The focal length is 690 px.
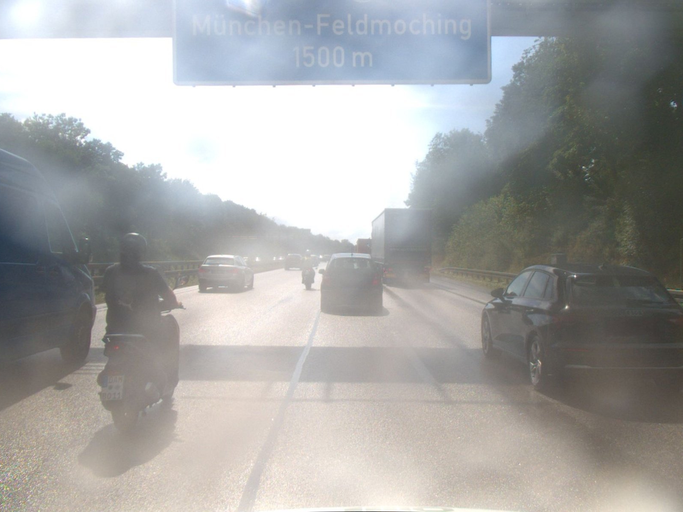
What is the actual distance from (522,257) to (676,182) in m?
19.3

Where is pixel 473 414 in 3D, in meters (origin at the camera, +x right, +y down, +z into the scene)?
(1.31, 1.49, 6.79)

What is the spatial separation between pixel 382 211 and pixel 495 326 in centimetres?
2652

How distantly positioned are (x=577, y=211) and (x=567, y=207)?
0.93 m

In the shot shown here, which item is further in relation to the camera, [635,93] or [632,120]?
[635,93]

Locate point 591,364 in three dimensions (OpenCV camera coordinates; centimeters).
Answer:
(259, 108, 709)

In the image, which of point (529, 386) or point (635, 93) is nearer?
point (529, 386)

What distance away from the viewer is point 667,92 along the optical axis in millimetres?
26052

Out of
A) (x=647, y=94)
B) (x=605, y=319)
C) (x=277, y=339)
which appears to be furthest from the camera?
(x=647, y=94)

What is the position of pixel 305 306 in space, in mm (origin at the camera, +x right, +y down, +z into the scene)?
(-1093, 1457, 20894)

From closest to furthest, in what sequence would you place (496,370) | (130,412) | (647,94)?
1. (130,412)
2. (496,370)
3. (647,94)

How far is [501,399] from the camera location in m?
7.40

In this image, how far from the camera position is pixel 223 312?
61.4ft

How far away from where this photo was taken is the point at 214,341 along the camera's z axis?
1239 cm

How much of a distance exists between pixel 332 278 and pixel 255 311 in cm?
227

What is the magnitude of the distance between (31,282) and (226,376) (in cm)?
250

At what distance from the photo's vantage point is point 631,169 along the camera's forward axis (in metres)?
39.7

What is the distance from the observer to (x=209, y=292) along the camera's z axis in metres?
28.4

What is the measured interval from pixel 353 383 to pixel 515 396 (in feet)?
6.58

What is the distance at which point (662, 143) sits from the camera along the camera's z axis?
26067 mm

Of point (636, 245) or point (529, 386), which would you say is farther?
point (636, 245)

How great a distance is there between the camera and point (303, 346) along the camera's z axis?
460 inches

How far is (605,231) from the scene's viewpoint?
1314 inches
